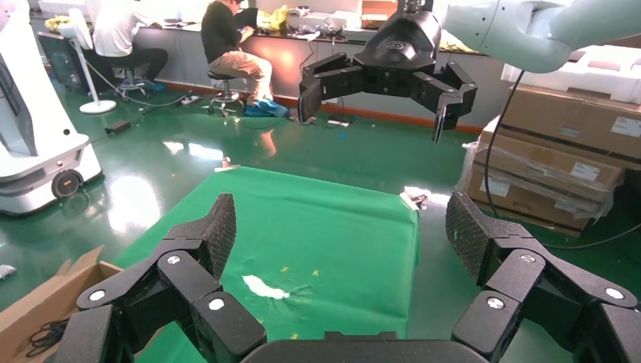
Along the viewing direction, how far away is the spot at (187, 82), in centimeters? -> ~387.0 centimeters
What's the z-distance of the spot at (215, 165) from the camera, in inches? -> ~98.8 inches
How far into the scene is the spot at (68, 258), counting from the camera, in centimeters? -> ~165.3 centimeters
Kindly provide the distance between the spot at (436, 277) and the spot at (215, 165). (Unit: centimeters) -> ~174.0 centimeters
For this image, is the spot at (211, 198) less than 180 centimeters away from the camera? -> yep
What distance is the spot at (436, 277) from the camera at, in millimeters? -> ~1666 millimeters
